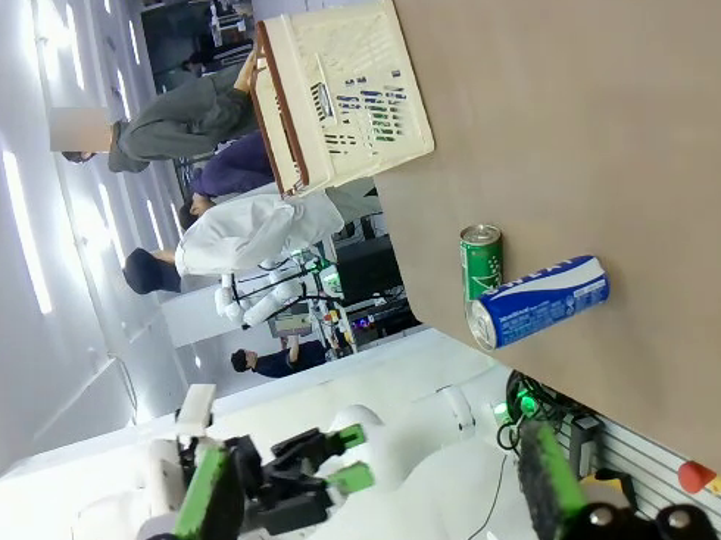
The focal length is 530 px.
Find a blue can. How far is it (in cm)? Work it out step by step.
Position in the image: (552, 295)
Edges: (471, 329), (605, 272)
Size in pixels = √((605 - 471)² + (329 - 272)²) = 146 px
Physical size ≈ 14.0 cm
Distance from the camera = focal length × physical size / size in pixels = 530 × 14.0 / 146 = 50.8 cm
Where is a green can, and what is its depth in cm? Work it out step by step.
Position in the image: (480, 240)
Edges: (463, 263), (501, 260)
Size in pixels = √((501 - 463)² + (263 - 260)²) = 38 px
Physical size ≈ 4.9 cm
Distance from the camera = focal length × physical size / size in pixels = 530 × 4.9 / 38 = 68.3 cm
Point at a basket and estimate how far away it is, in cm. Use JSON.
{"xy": [336, 93], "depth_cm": 70.9}
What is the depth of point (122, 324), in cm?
416.7
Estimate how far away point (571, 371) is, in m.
0.59
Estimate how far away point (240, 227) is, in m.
1.94
